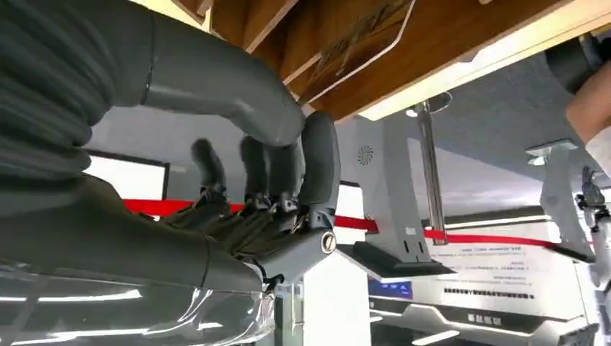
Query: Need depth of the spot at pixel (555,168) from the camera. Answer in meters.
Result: It's 2.739 m away.
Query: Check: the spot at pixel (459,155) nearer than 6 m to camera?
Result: Yes
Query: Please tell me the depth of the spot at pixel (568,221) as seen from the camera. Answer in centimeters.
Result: Approximately 261.4 cm.
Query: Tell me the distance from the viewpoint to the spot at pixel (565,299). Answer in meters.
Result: I'd estimate 5.617 m.
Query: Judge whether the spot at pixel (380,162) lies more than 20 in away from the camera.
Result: Yes
